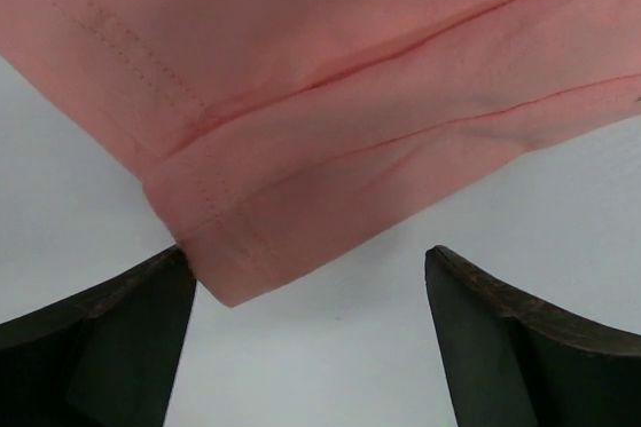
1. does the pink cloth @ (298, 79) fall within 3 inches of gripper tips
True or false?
True
